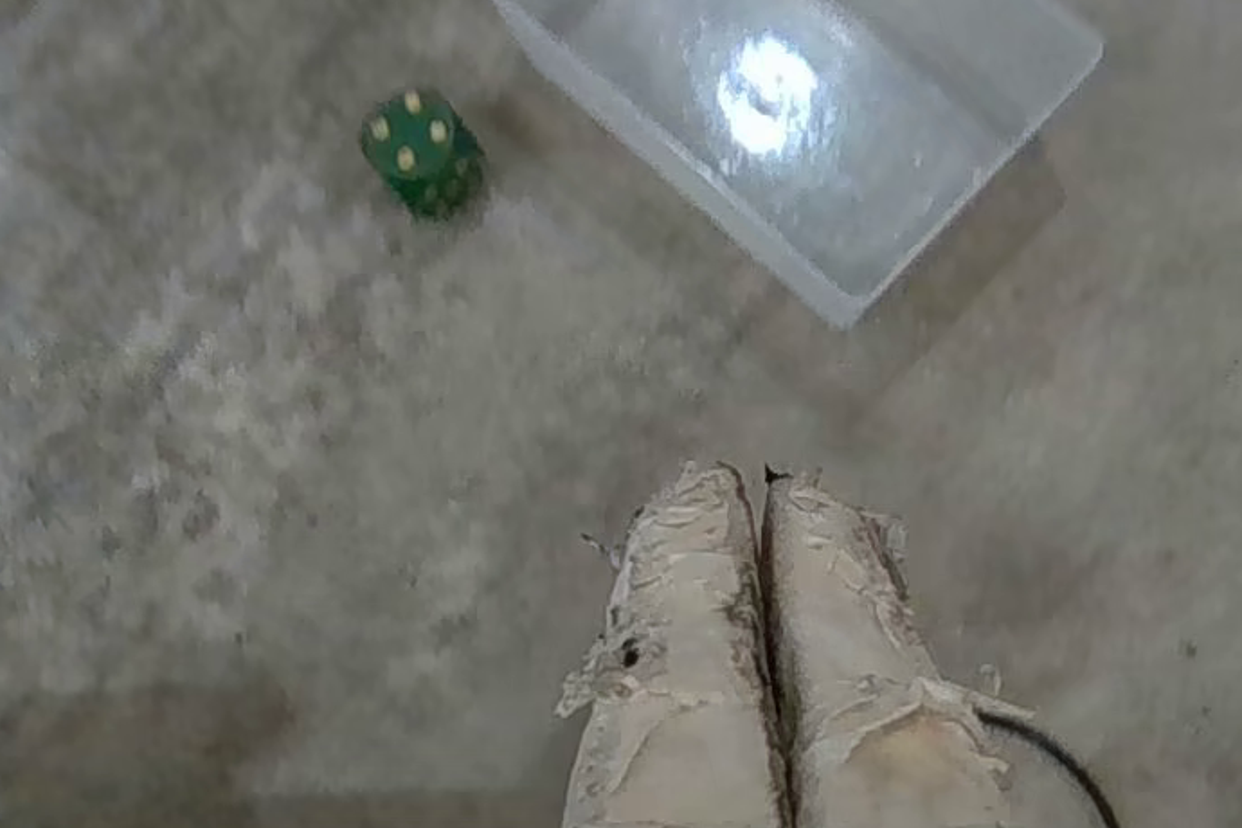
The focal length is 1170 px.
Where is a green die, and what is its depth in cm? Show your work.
Location: (422, 150)
Edge pixels: (385, 103), (466, 202)
Span in the image = sqrt((466 - 385)**2 + (202 - 103)**2) = 128 px
Actual span ~ 6.3 cm
Depth = focal length * actual span / span in the image = 1170 * 6.3 / 128 = 57.6 cm
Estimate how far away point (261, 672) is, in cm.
62.4
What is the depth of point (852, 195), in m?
0.627
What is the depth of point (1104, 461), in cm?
60.8
